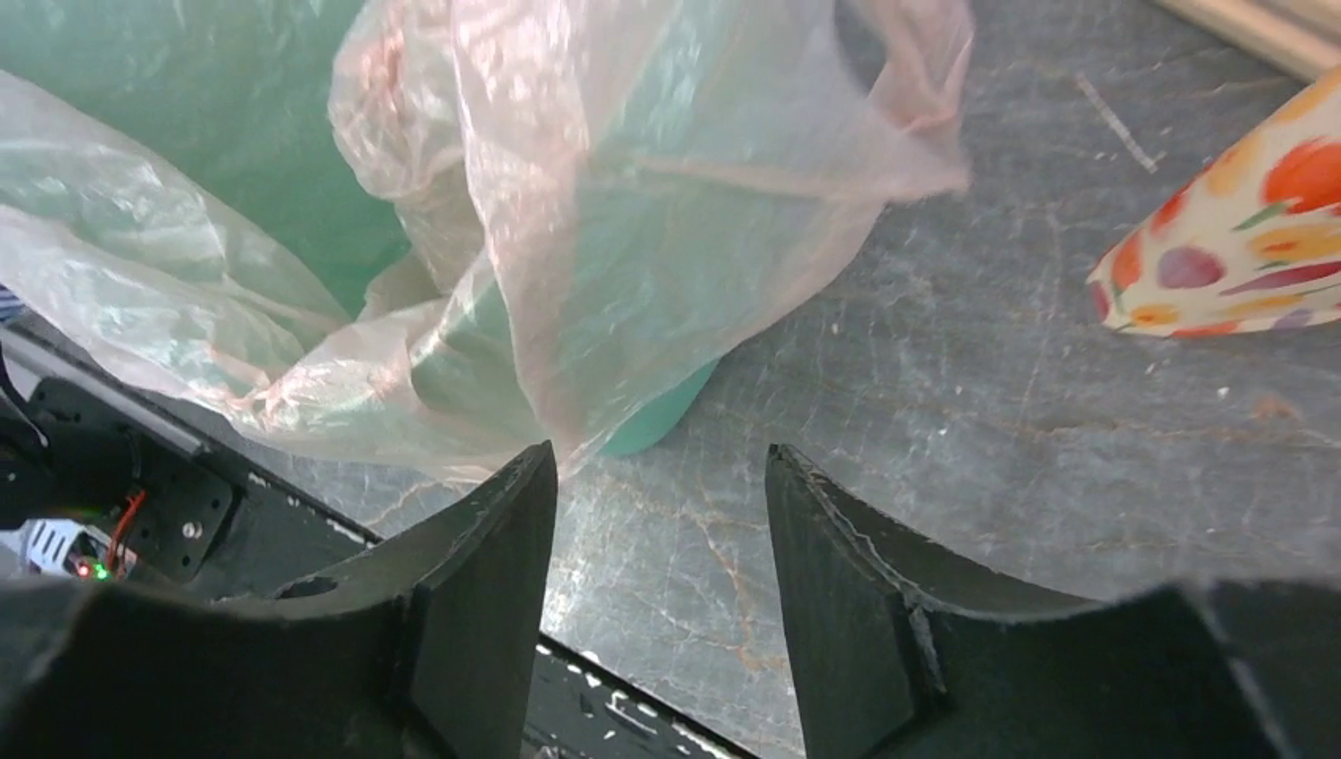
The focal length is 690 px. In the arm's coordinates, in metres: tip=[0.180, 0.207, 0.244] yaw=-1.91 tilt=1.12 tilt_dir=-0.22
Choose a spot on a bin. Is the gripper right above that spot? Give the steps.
Bin: pixel (206, 95)
Spot straight below the gripper: (763, 504)
Error right in the image ≈ -0.179 m
Error up in the image ≈ 0.140 m
Image right, in the arm's axes = (cos(yaw), sin(yaw)) = (cos(-1.91), sin(-1.91)) = (-0.333, -0.943)
Image up, in the arm's axes = (-sin(yaw), cos(yaw)) = (0.943, -0.333)
Move = error right × image right + error up × image up = -0.179 × (-0.333, -0.943) + 0.140 × (0.943, -0.333) = (0.192, 0.122) m
Target = tip + move = (0.180, 0.207) + (0.192, 0.122) = (0.372, 0.329) m
Distance to move = √(0.192² + 0.122²) = 0.227 m
Lined up (within 0.02 m)? 0.227 ≥ 0.02, so no
